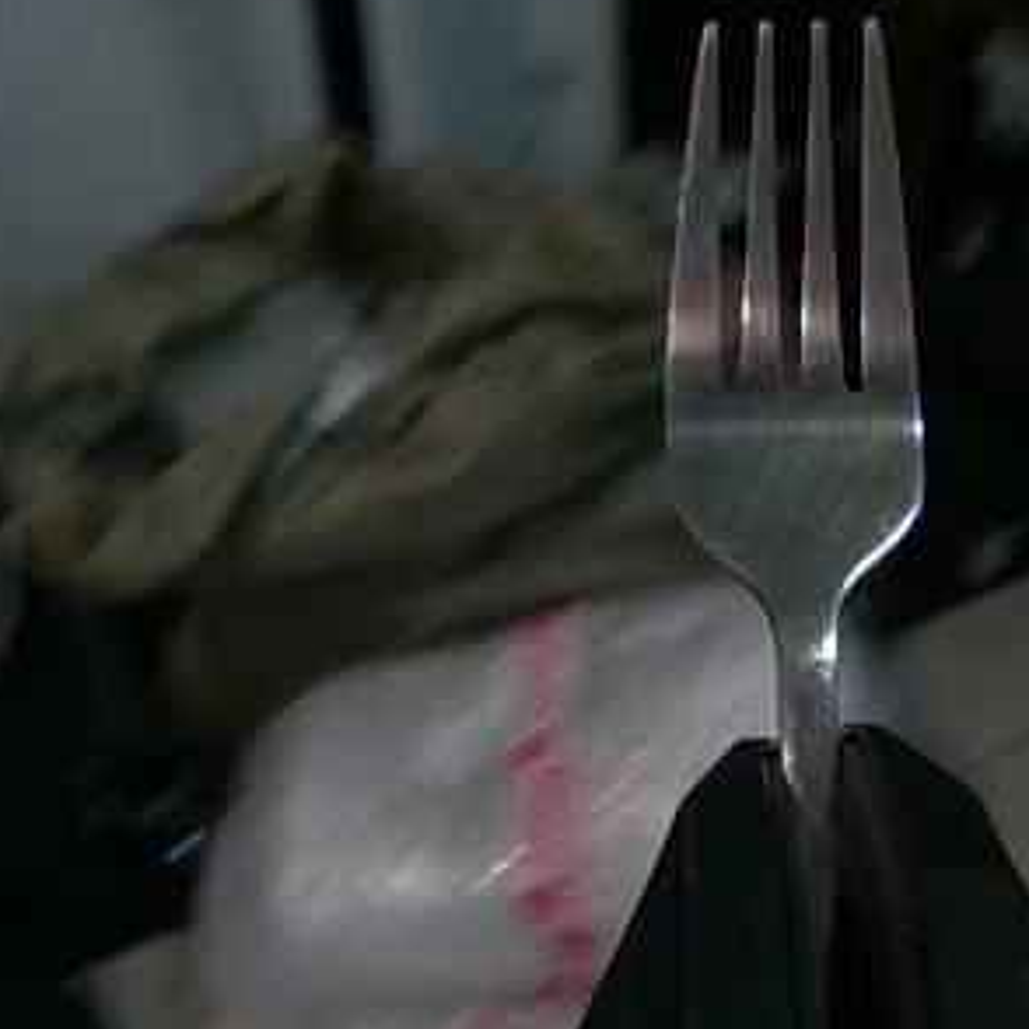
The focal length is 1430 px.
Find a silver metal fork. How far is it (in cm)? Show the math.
Location: (792, 460)
Edges: (666, 451), (918, 451)
Size in pixels = 918 − 666 = 252 px
Physical size ≈ 2.1 cm
Distance = focal length × physical size / size in pixels = 1430 × 2.1 / 252 = 11.9 cm
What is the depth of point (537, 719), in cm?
92.0
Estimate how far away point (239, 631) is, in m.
0.98
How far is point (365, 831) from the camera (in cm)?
89.0
